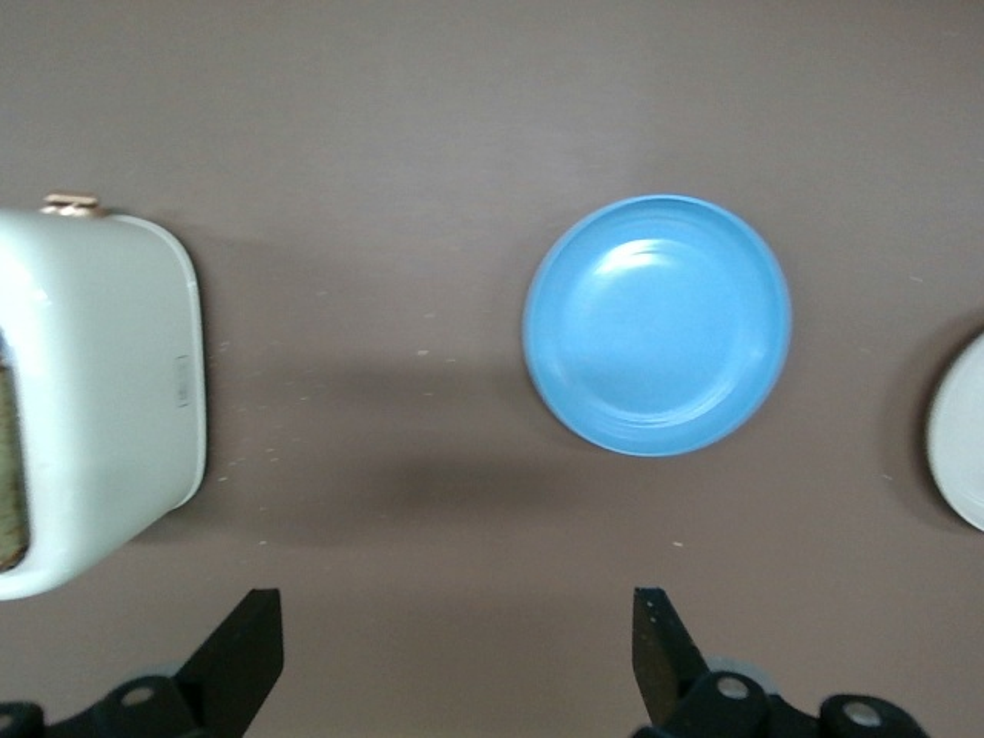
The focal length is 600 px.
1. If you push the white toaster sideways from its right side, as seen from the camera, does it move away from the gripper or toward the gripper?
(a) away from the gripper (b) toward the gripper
a
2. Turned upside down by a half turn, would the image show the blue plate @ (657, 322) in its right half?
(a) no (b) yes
a
